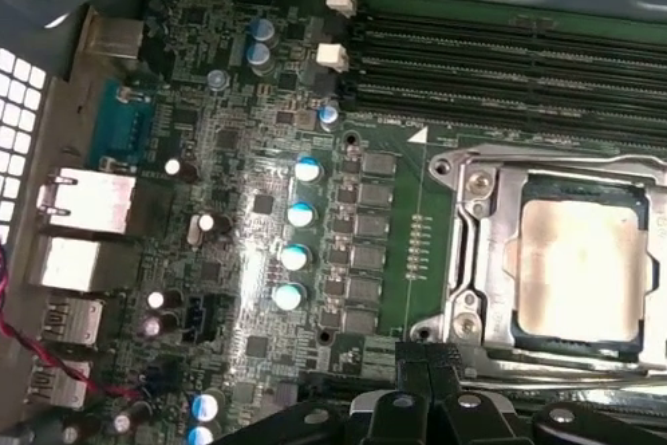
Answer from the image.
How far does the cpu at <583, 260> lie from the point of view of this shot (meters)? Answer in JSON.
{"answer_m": 0.172}
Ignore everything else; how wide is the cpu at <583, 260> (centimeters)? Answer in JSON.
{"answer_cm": 4.2}
